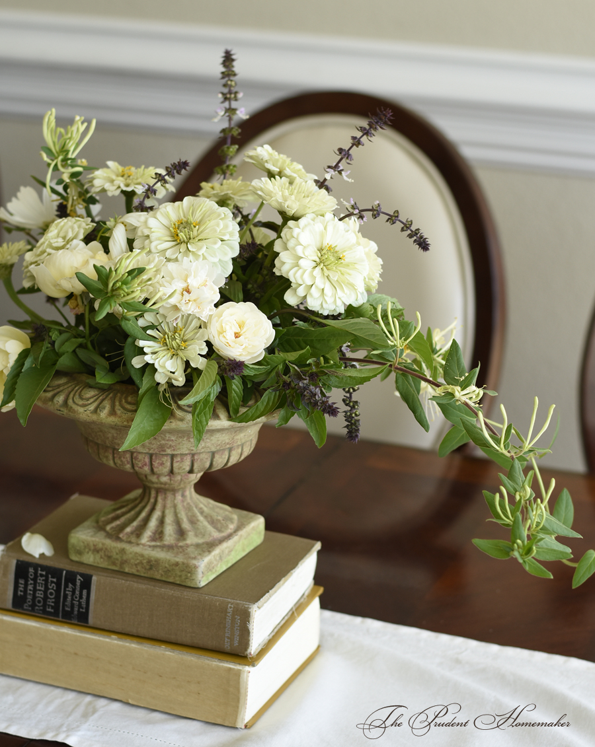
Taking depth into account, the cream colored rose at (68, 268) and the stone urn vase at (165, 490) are 209 mm apart.
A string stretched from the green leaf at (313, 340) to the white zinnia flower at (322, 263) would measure 56 mm.
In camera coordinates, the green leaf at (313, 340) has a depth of 906 mm.
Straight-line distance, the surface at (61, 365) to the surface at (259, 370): 155 mm.
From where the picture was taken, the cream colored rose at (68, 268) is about 905 mm away.
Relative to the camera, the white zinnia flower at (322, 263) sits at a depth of 896 mm.
